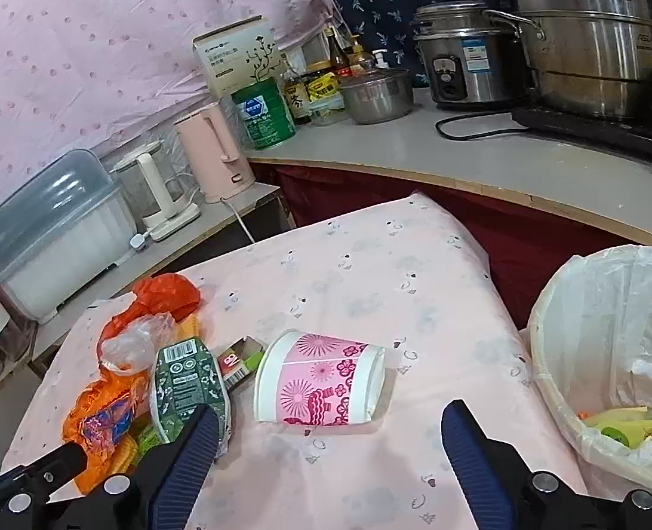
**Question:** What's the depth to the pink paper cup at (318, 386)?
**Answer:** 24.9 cm.

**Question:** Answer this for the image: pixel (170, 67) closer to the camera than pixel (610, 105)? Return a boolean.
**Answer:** False

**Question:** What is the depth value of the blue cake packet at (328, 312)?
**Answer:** No blue cake packet in this image.

